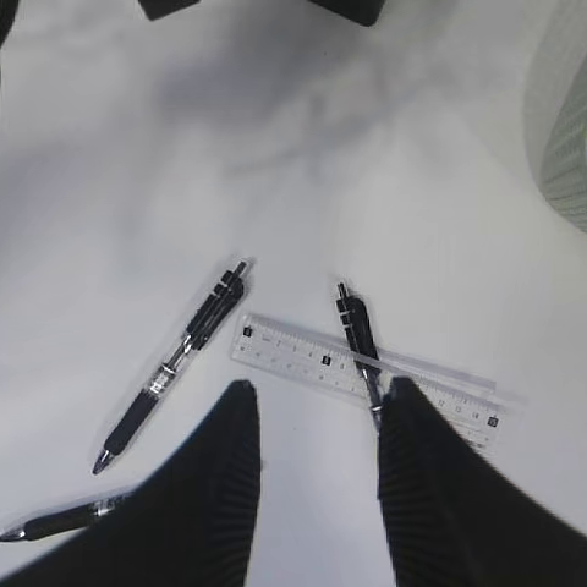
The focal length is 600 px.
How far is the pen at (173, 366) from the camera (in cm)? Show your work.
Physical size ≈ 14.8 cm
Opposite edges: (96, 474), (247, 265)
Size in the image = √((247 - 96)² + (474 - 265)²) = 258 px
Depth = focal length · physical size / size in the image = 600 · 14.8 / 258 = 34.4 cm
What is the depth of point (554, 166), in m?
0.32
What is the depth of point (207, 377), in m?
0.36
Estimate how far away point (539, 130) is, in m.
0.37
